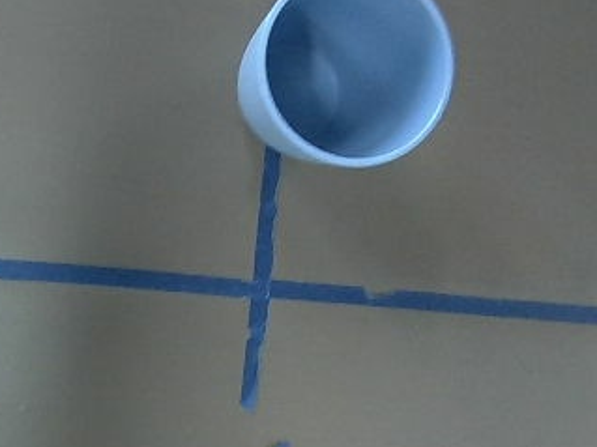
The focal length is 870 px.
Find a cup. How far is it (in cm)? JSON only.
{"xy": [345, 68], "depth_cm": 42.9}
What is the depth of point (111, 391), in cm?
44.4
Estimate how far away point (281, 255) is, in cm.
44.8
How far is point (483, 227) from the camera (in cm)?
45.9
